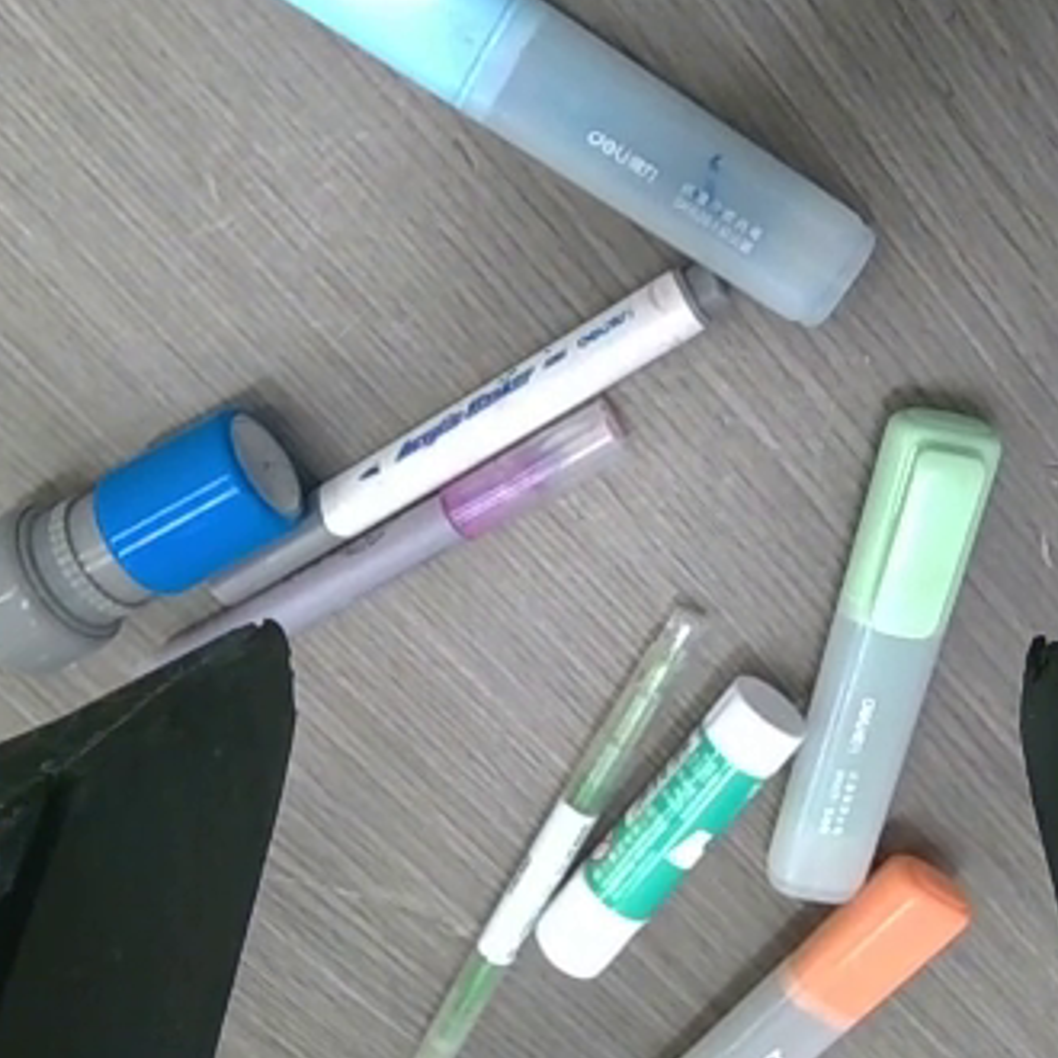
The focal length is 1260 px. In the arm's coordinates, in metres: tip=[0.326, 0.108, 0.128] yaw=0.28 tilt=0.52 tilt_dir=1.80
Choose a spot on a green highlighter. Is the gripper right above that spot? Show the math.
Green highlighter: at (937, 463)
Spot straight below the gripper: (644, 409)
Error right in the image ≈ 0.057 m
Error up in the image ≈ -0.007 m
Image right, in the arm's axes = (cos(yaw), sin(yaw)) = (cos(0.28), sin(0.28)) = (0.961, 0.276)
Image up, in the arm's axes = (-sin(yaw), cos(yaw)) = (-0.276, 0.961)
Move = error right × image right + error up × image up = 0.057 × (0.961, 0.276) + (-0.007) × (-0.276, 0.961) = (0.057, 0.009) m
Goal = tip + move = (0.326, 0.108) + (0.057, 0.009) = (0.383, 0.117) m
Length of the move = √(0.057² + 0.009²) = 0.058 m
Lined up (within 0.02 m)? 0.058 ≥ 0.02, so no
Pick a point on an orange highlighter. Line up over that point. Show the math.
Orange highlighter: at (908, 912)
Spot straight below the gripper: (644, 409)
Error right in the image ≈ 0.061 m
Error up in the image ≈ -0.115 m
Image right, in the arm's axes = (cos(yaw), sin(yaw)) = (cos(0.28), sin(0.28)) = (0.961, 0.276)
Image up, in the arm's axes = (-sin(yaw), cos(yaw)) = (-0.276, 0.961)
Move = error right × image right + error up × image up = 0.061 × (0.961, 0.276) + (-0.115) × (-0.276, 0.961) = (0.090, -0.094) m
Goal = tip + move = (0.326, 0.108) + (0.090, -0.094) = (0.416, 0.014) m
Length of the move = √(0.090² + (-0.094)²) = 0.130 m
Lined up already (within 0.02 m)? 0.130 ≥ 0.02, so no
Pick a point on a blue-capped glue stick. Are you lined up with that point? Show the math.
Blue-capped glue stick: at (46, 581)
Spot straight below the gripper: (644, 409)
Error right in the image ≈ -0.114 m
Error up in the image ≈ -0.027 m
Image right, in the arm's axes = (cos(yaw), sin(yaw)) = (cos(0.28), sin(0.28)) = (0.961, 0.276)
Image up, in the arm's axes = (-sin(yaw), cos(yaw)) = (-0.276, 0.961)
Move = error right × image right + error up × image up = -0.114 × (0.961, 0.276) + (-0.027) × (-0.276, 0.961) = (-0.102, -0.057) m
Goal = tip + move = (0.326, 0.108) + (-0.102, -0.057) = (0.224, 0.051) m
Length of the move = √((-0.102)² + (-0.057)²) = 0.117 m
Lined up (within 0.02 m)? 0.117 ≥ 0.02, so no
